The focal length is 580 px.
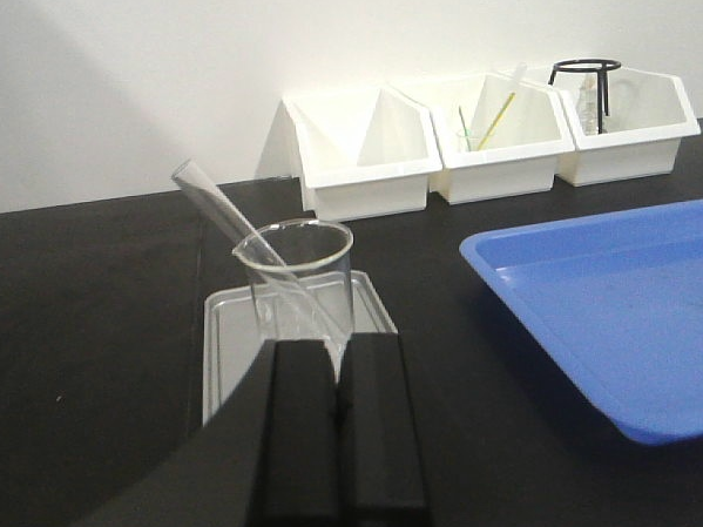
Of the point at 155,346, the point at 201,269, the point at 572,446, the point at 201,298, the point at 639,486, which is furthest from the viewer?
the point at 201,269

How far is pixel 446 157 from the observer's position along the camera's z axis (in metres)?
0.639

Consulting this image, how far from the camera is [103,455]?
358 millimetres

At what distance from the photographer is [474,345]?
17.07 inches

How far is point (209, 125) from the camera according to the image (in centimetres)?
79.2

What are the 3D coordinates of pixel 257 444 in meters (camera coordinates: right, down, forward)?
(-0.013, 0.025, 0.080)

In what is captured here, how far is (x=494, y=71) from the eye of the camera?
0.841 metres

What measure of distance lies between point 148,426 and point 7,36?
1.913 feet

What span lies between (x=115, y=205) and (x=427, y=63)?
480 millimetres

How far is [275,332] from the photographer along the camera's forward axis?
373 mm

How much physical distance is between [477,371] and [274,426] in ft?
1.100

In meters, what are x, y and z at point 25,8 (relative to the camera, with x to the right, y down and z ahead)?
(-0.403, -0.315, 0.687)

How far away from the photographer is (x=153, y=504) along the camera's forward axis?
6.7cm

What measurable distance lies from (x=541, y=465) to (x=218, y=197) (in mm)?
247

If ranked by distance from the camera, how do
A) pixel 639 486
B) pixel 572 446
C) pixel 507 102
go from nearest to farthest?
pixel 639 486 < pixel 572 446 < pixel 507 102

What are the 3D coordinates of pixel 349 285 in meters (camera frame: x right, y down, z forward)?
(-0.002, 0.015, 0.386)

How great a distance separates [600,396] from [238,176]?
0.619 metres

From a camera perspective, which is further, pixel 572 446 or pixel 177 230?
pixel 177 230

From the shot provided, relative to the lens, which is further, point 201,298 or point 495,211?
point 495,211

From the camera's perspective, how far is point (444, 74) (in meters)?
0.830

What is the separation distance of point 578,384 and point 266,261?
20.3 centimetres

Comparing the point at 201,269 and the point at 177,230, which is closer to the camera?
the point at 201,269

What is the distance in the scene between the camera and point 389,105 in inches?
30.17
